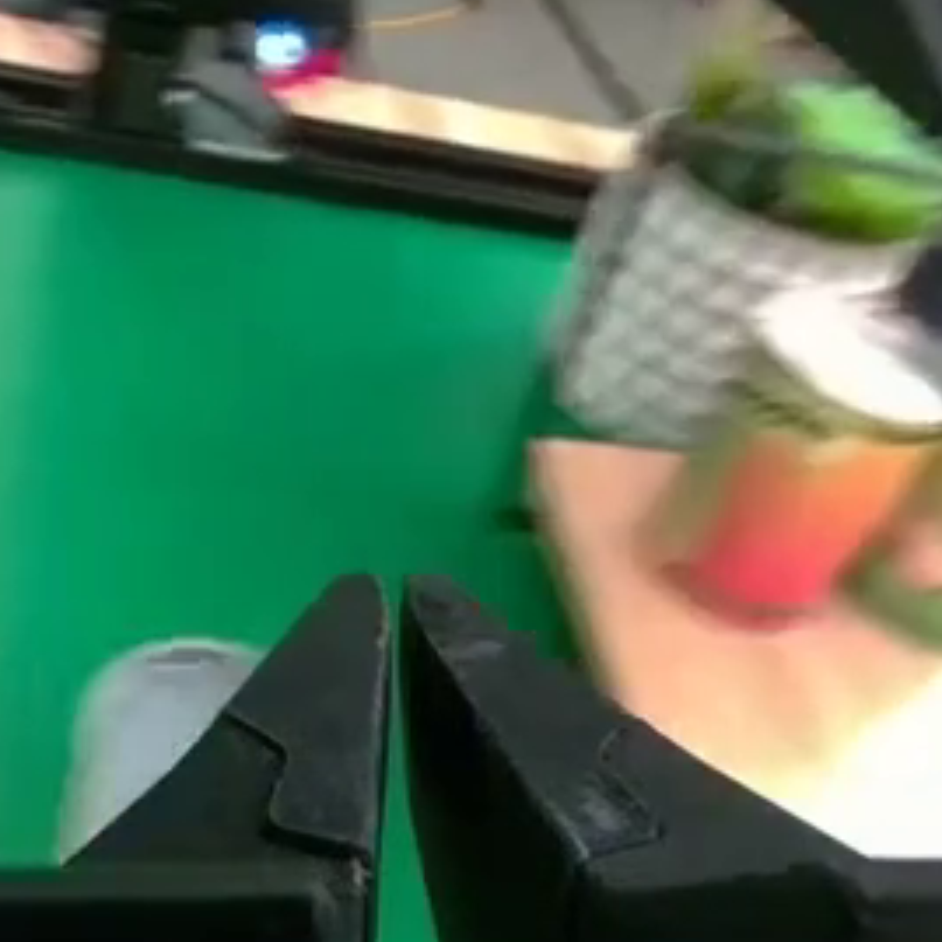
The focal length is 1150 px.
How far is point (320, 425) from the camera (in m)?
0.496
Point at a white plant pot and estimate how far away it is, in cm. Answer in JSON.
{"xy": [681, 260], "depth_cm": 47.1}
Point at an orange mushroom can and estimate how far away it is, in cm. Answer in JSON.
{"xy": [838, 418], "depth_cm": 33.9}
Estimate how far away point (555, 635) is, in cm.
43.0
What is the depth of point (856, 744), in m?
0.367
